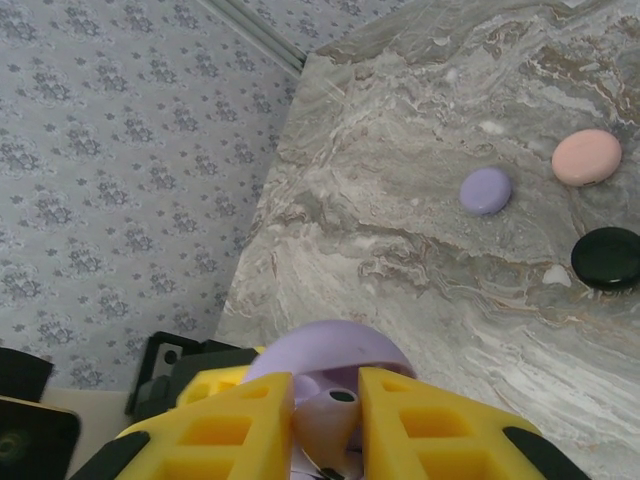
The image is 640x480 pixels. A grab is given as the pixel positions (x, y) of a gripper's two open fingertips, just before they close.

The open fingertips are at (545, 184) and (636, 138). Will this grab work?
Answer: Yes

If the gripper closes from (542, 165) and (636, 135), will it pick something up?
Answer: Yes

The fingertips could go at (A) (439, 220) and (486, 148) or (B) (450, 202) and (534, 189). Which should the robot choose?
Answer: B

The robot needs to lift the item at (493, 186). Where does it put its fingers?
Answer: [[462, 220], [516, 168]]

